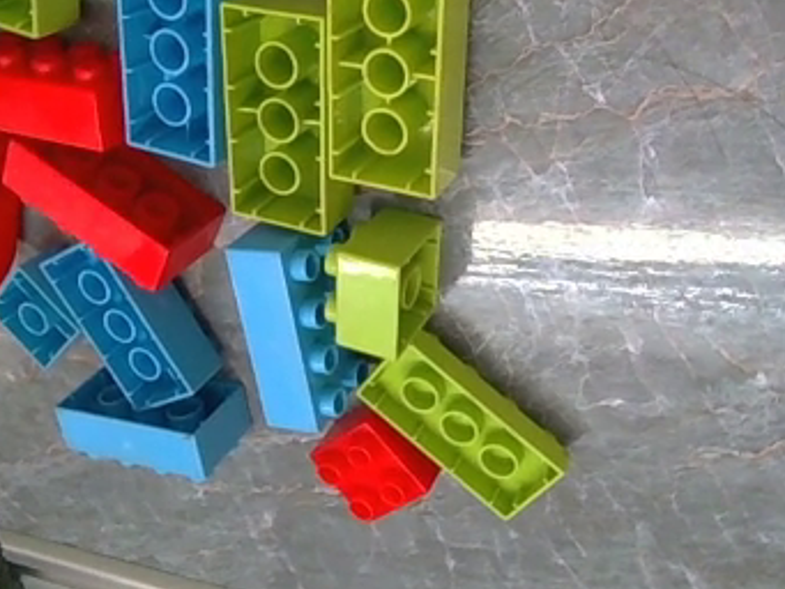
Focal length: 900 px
If this photo were mirrored top-to-bottom, would the red lego at [364, 459] appear on the left or right of the light blue studded plastic brick at [148, 337]?
(A) right
(B) left
(A)
To stack the red lego at [364, 459] on top of the light blue studded plastic brick at [148, 337], which way across the picture must the red lego at [364, 459] be moved, left or right?
(A) left
(B) right
(A)
